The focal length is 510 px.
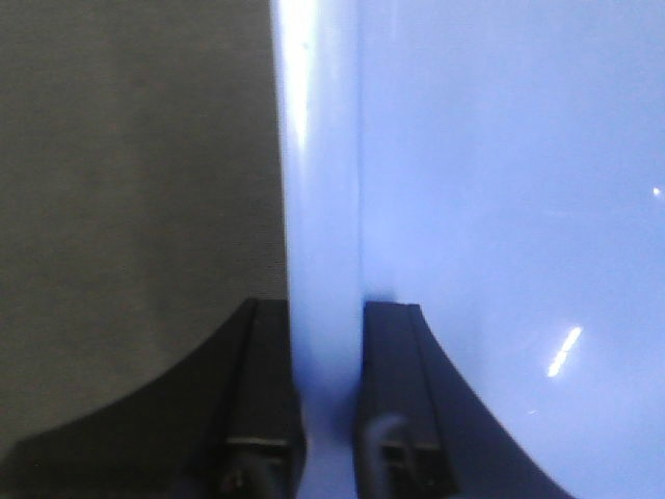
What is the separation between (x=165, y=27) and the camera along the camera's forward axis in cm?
38.2

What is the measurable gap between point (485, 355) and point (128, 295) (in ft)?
0.823

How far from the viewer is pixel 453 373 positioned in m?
0.085

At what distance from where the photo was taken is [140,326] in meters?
0.338

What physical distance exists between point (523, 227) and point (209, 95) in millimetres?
256

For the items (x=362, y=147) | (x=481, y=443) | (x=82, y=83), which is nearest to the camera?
(x=481, y=443)

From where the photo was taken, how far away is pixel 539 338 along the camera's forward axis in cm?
15.9

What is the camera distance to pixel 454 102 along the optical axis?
5.74 inches

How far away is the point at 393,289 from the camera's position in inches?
6.13

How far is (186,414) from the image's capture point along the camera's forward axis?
0.220ft

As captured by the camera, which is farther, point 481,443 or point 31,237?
point 31,237

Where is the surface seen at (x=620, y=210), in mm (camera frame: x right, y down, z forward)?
(87, -5, 150)

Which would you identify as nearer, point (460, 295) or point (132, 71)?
point (460, 295)

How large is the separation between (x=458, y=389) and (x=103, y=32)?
37.5 cm

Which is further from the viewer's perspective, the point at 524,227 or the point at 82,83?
the point at 82,83

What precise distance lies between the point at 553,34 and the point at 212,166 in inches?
9.98

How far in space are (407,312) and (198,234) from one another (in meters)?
0.274

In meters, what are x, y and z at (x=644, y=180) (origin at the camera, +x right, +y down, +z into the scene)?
(0.092, -0.013, 0.147)

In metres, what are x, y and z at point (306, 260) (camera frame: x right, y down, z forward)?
(-0.003, 0.006, 0.092)

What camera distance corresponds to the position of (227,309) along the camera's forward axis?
1.250ft

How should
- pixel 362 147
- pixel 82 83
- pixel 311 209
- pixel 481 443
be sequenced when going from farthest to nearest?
pixel 82 83, pixel 362 147, pixel 311 209, pixel 481 443

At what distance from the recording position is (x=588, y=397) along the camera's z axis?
0.165 m

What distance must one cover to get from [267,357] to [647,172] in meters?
0.123
